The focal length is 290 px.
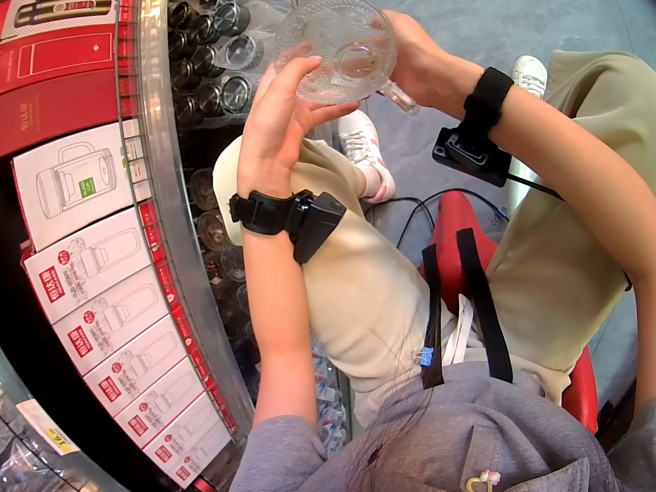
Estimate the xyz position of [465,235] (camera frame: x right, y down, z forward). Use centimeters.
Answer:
(23.9, -2.3, 45.8)

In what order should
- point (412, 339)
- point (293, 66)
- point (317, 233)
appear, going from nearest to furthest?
point (293, 66) < point (317, 233) < point (412, 339)

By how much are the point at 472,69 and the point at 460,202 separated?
1.775 feet

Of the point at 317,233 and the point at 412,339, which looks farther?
the point at 412,339

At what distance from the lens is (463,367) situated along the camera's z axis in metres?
0.318

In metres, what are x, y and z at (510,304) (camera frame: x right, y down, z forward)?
(0.236, 0.069, 0.309)

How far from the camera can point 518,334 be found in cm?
29.3

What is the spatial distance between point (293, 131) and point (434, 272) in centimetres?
33.2

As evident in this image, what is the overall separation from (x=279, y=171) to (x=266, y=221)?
0.145 ft

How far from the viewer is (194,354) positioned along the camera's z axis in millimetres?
419

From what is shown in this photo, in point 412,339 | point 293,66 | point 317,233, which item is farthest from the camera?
point 412,339

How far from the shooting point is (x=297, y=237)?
0.899ft

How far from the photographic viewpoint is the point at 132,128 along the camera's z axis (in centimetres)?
28.6

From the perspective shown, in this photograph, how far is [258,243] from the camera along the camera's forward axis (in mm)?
256

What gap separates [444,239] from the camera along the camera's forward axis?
51.8 centimetres

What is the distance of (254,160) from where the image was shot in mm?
214

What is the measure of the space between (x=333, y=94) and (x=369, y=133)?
0.467 metres

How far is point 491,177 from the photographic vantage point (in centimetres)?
21.5

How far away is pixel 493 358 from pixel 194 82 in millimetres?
730

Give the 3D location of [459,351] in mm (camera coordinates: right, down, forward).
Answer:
(174, 135, 330)

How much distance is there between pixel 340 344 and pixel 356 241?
14.0 cm
